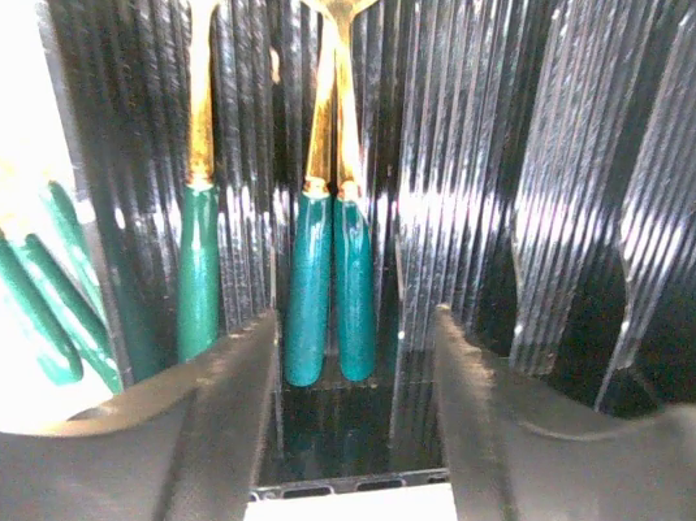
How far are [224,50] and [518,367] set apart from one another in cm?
17.8

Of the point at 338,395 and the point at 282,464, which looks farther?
the point at 338,395

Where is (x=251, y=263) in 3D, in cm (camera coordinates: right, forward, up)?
(-3.5, 18.9, -0.1)

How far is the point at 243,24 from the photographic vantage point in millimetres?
150

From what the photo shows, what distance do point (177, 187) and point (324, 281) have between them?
59mm

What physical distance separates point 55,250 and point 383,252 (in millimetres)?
117

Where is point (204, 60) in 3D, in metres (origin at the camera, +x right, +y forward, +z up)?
(-0.042, 0.151, 0.059)

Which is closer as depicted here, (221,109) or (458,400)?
(458,400)

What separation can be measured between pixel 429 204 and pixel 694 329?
123 millimetres

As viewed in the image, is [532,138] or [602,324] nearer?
[532,138]

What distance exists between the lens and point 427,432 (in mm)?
207

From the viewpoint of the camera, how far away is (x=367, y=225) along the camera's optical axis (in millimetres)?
187

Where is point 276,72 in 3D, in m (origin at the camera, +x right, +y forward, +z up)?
(-0.022, 0.157, 0.058)

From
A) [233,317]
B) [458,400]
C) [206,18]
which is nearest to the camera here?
[458,400]

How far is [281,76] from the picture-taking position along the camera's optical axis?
0.158m

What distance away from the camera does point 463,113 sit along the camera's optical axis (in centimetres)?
17.0

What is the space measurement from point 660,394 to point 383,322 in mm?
130

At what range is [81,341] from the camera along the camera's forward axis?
196 mm

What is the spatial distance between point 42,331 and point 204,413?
138mm

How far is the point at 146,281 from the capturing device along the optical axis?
0.621ft

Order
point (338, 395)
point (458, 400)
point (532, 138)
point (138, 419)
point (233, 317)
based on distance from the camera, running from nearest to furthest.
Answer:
point (138, 419) < point (458, 400) < point (532, 138) < point (233, 317) < point (338, 395)

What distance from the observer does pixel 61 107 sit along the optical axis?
4.52 inches

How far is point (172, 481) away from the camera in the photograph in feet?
0.238
